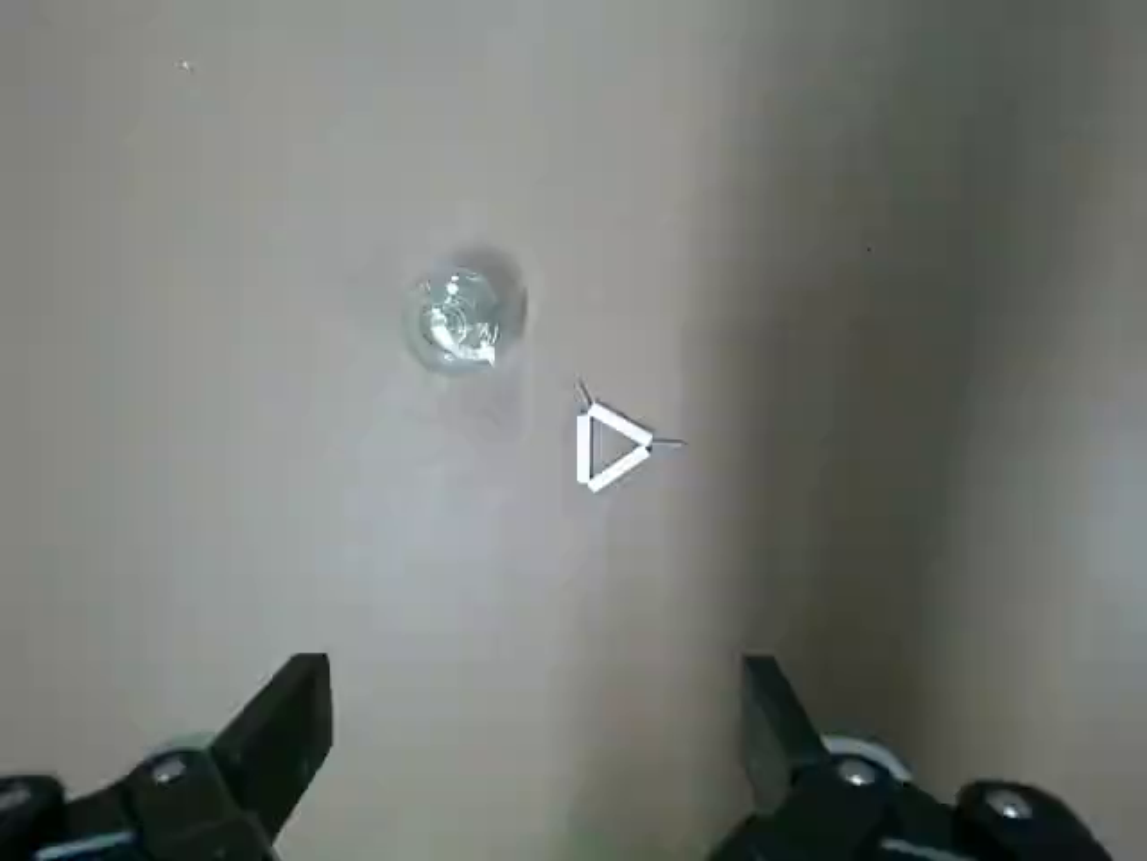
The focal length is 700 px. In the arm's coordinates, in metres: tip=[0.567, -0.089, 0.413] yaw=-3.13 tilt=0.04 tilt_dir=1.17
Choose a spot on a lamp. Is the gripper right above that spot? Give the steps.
Lamp: at (466, 318)
Where the gripper would land: (584, 417)
Offset right in the picture ≈ -0.094 m
Offset up in the picture ≈ 0.080 m
Picture right, in the arm's axes = (cos(yaw), sin(yaw)) = (cos(-3.13), sin(-3.13)) = (-1.000, -0.012)
Picture up, in the arm's axes = (-sin(yaw), cos(yaw)) = (0.012, -1.000)
Move = offset right × picture right + offset up × picture up = -0.094 × (-1.000, -0.012) + 0.080 × (0.012, -1.000) = (0.095, -0.079) m
Goal = tip + move = (0.567, -0.089) + (0.095, -0.079) = (0.662, -0.168) m
Distance to move = √(0.095² + (-0.079)²) = 0.124 m
Lined up (within 0.02 m)? 0.124 ≥ 0.02, so no
